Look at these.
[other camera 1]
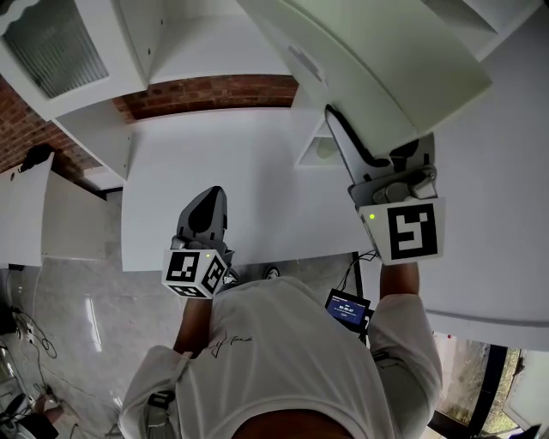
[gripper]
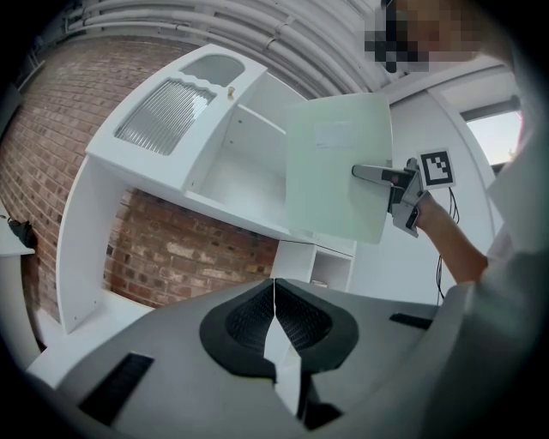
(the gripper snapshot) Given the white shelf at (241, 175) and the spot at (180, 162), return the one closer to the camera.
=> the spot at (180, 162)
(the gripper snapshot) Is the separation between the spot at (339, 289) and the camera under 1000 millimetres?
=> yes
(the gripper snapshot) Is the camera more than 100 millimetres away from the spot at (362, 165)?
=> yes
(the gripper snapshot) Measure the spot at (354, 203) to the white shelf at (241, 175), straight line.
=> 475 millimetres
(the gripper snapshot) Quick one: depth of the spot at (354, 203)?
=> 249 millimetres
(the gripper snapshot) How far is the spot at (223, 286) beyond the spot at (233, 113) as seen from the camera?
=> 201 millimetres
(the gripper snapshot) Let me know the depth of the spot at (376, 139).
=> 188 millimetres
